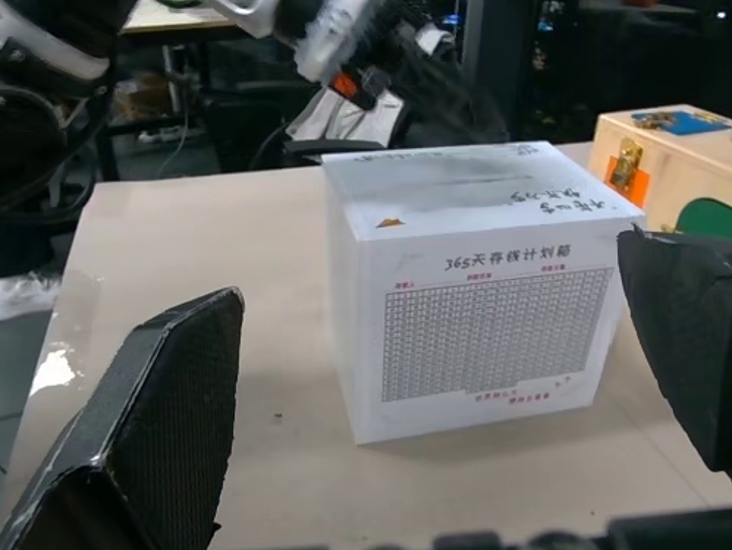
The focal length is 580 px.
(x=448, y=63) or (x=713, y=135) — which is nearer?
(x=448, y=63)

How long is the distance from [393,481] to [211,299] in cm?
28.3

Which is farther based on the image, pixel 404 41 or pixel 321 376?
pixel 321 376

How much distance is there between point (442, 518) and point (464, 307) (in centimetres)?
12.2

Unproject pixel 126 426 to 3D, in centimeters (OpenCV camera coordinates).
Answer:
(-2.6, 1.7, 6.4)

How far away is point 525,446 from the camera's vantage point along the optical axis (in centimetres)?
38.1

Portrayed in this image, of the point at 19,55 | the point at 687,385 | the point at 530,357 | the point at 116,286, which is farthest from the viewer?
the point at 116,286

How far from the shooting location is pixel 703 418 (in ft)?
0.250

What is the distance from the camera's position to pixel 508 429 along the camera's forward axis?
1.275 ft

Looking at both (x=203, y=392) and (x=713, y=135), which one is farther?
(x=713, y=135)

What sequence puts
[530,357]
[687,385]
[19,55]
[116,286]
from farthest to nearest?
[116,286], [530,357], [19,55], [687,385]

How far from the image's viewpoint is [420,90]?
12.36 inches

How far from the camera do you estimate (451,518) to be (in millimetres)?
332

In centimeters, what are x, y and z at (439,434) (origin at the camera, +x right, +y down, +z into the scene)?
(4.7, 10.2, 37.6)

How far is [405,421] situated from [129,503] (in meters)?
0.302

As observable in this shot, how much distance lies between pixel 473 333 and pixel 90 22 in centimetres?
25.0

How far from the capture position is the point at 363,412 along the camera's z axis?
34.1 centimetres

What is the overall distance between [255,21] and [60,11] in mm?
90

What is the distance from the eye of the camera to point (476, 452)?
1.219 feet

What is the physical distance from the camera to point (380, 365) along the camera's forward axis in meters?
0.321

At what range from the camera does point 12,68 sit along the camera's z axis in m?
0.262

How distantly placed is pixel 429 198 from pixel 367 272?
63 millimetres

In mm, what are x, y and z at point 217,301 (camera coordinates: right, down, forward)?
(-24, 4, 94)
